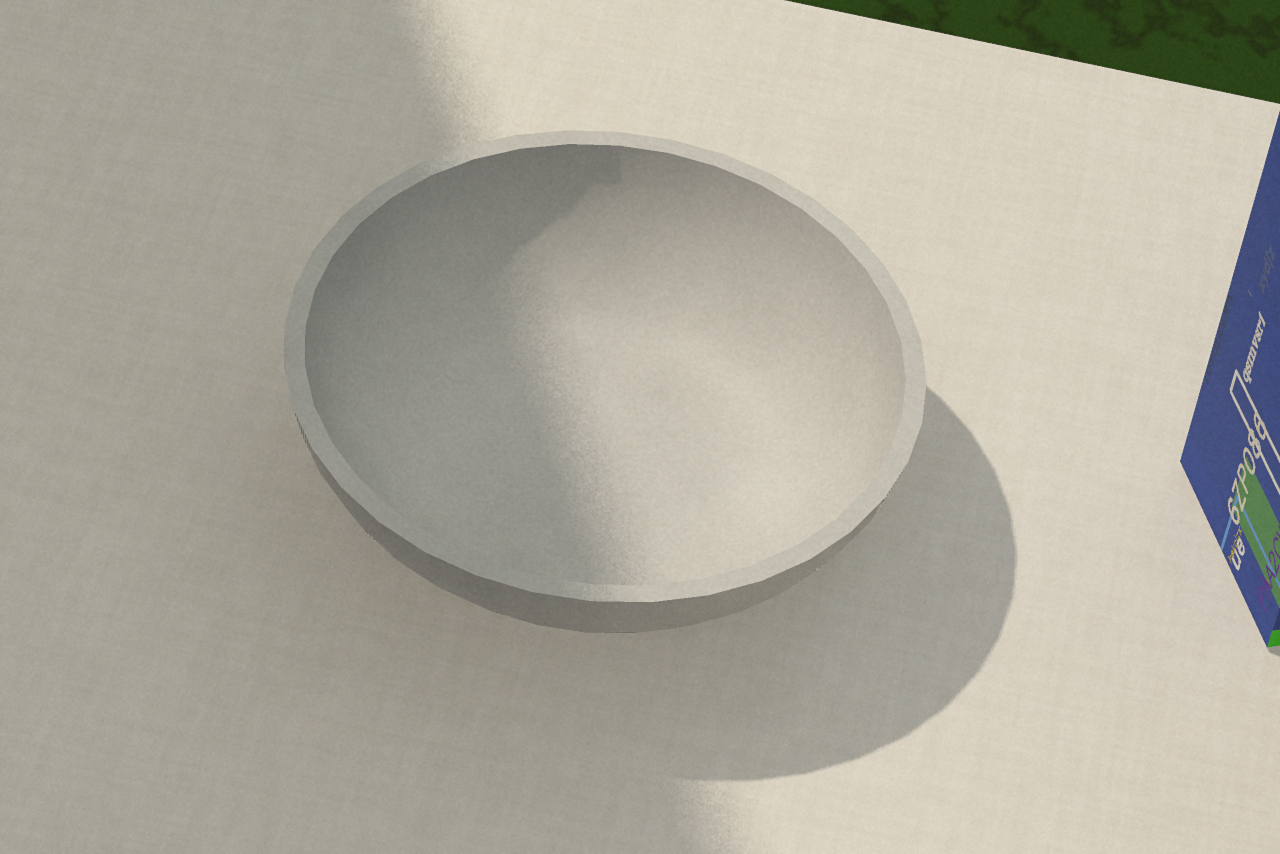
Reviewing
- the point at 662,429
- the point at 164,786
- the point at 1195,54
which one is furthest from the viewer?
the point at 1195,54

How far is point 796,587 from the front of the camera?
1.881ft

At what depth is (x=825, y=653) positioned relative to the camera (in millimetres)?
565

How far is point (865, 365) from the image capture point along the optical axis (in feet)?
1.898

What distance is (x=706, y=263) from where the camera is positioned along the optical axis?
597mm

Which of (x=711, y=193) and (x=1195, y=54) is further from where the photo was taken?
(x=1195, y=54)

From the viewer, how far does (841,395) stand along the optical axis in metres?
0.581

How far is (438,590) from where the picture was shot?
0.567 metres

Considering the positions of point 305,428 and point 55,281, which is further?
point 55,281

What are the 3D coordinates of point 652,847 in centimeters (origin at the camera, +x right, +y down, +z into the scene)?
(0.2, 5.8, 54.0)

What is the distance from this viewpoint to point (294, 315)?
1.845 ft

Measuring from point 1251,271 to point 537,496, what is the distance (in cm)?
10.9

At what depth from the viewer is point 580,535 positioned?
22.48 inches

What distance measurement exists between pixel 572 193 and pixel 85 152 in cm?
8.2

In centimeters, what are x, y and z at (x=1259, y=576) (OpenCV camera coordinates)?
(9.0, 2.2, 57.1)

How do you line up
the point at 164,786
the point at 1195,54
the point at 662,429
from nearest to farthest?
the point at 164,786, the point at 662,429, the point at 1195,54

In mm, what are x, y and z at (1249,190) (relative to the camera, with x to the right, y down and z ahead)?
(99, -39, 638)

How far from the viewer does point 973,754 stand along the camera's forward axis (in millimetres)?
555

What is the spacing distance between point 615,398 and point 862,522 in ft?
0.190

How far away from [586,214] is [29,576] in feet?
0.335

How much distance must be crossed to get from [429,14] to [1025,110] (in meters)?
0.100

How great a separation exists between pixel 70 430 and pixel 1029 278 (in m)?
0.153

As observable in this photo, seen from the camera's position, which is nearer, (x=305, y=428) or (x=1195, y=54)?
(x=305, y=428)
